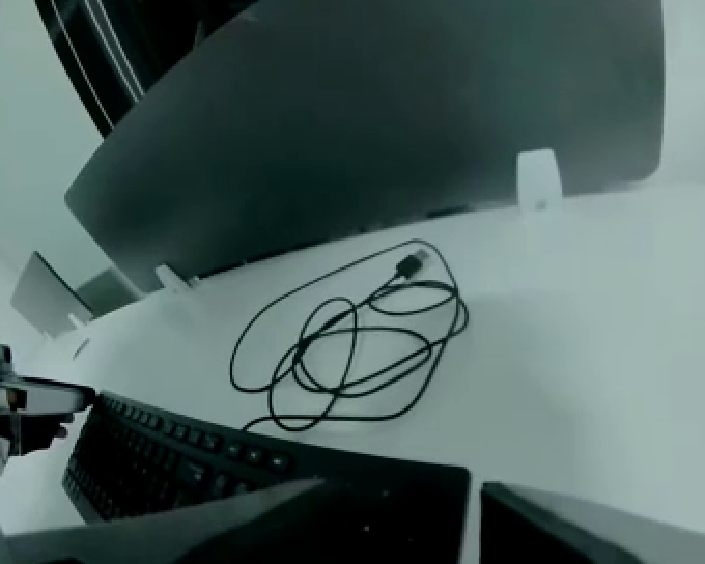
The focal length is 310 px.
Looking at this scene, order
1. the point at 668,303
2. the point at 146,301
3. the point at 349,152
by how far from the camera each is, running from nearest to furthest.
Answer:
1. the point at 668,303
2. the point at 349,152
3. the point at 146,301

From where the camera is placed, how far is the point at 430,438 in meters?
0.15

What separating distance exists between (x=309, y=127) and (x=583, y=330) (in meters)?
0.29

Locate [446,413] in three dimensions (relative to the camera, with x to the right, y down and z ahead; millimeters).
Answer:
(52, 74, 159)

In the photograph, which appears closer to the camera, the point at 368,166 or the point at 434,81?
the point at 434,81

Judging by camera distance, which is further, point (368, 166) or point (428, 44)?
point (368, 166)

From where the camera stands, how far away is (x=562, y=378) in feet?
0.46

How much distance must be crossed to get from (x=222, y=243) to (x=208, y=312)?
0.319ft

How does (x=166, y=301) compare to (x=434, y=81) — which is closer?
(x=434, y=81)

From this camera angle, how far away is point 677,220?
0.584 feet

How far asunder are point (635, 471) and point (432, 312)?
0.539ft

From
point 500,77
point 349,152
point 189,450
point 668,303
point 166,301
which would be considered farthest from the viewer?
point 166,301

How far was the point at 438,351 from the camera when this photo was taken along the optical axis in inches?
7.47

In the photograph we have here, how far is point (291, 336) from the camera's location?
0.28m

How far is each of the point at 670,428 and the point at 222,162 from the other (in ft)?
1.46

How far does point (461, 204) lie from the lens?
30.3 cm

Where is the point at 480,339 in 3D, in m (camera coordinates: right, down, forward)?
(0.082, 0.036, 0.188)

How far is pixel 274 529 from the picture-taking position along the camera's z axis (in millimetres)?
57

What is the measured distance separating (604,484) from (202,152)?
449mm

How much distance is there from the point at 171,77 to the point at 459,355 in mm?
383

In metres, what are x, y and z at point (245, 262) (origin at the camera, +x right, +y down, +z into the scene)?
(-0.162, -0.031, 0.479)

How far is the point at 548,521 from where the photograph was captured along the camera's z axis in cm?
5.0

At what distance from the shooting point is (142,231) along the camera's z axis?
471mm
